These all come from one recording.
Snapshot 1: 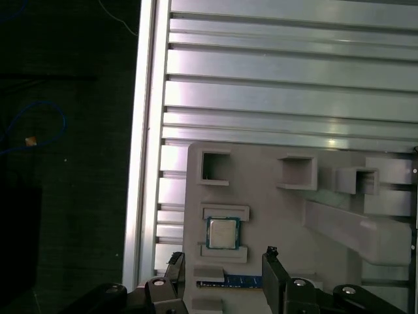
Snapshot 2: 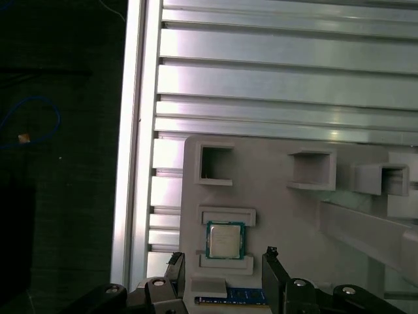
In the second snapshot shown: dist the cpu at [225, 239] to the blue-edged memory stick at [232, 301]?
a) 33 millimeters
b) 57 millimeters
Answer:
b
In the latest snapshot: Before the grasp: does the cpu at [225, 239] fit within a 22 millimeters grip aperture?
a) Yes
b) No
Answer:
b
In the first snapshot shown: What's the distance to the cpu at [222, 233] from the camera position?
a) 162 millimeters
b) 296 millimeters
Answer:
b
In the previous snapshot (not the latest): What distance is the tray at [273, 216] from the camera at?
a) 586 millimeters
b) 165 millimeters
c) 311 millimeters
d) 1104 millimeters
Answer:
c
